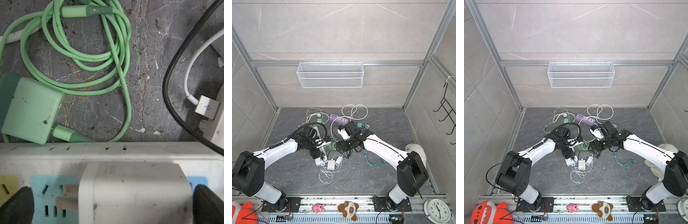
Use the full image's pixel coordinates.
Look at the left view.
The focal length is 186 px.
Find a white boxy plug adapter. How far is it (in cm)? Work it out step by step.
Location: (135, 208)
Opposite edges: (78, 215), (192, 215)
Size in pixels = 192 - 78 = 114 px
Actual size ≈ 5.5 cm
Distance from the camera = focal length · actual size / size in pixels = 186 · 5.5 / 114 = 9.0 cm
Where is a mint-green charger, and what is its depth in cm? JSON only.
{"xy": [26, 110], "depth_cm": 13.7}
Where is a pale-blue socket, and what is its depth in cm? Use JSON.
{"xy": [53, 213], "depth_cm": 12.8}
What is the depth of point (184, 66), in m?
0.156
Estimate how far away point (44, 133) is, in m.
0.139
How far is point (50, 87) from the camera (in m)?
0.147
